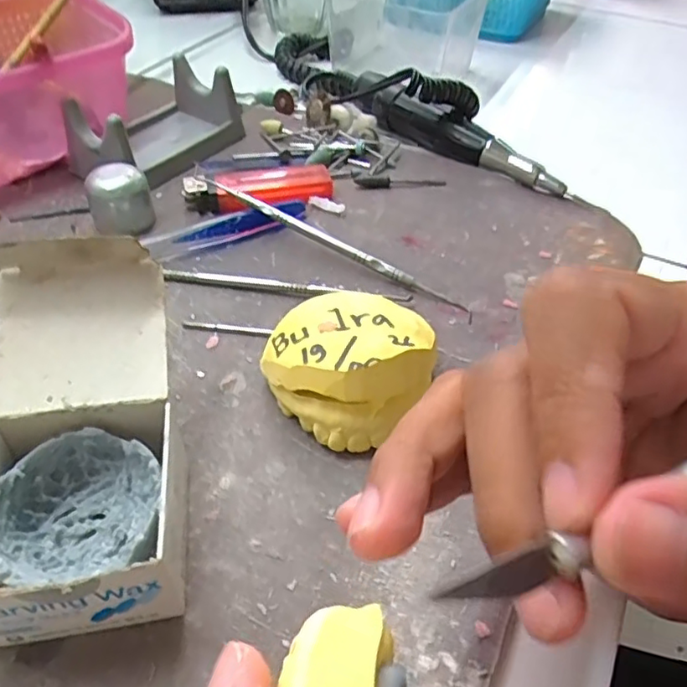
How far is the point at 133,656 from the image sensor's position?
0.552 feet

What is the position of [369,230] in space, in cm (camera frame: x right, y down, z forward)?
(1.3, -5.9, 31.6)

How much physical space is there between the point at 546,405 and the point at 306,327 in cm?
12.1

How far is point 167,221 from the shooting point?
12.69 inches

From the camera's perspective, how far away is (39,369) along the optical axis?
19.0cm

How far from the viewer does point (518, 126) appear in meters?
0.655

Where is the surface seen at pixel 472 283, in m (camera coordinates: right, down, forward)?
(0.061, -0.028, 0.287)

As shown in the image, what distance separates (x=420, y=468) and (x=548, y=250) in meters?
0.215

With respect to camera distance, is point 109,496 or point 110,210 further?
point 110,210

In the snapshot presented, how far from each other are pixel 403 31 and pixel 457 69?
61 mm

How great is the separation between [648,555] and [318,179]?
0.275 m

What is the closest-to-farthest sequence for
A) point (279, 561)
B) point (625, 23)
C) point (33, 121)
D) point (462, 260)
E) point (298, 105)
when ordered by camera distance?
point (279, 561)
point (462, 260)
point (33, 121)
point (298, 105)
point (625, 23)

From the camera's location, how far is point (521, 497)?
0.365 feet

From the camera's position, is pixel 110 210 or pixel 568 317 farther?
pixel 110 210

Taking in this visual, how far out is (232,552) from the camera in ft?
0.625

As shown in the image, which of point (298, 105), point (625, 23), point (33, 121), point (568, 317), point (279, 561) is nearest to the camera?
point (568, 317)

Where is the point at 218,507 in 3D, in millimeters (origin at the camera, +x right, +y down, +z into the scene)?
(-42, 55, 202)

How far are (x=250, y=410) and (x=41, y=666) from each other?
102 mm

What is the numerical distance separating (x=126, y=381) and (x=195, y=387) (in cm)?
5.0

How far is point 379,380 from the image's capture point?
0.205m

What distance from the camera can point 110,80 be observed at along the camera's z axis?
0.352m

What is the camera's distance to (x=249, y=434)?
222mm

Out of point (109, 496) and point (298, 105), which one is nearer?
point (109, 496)
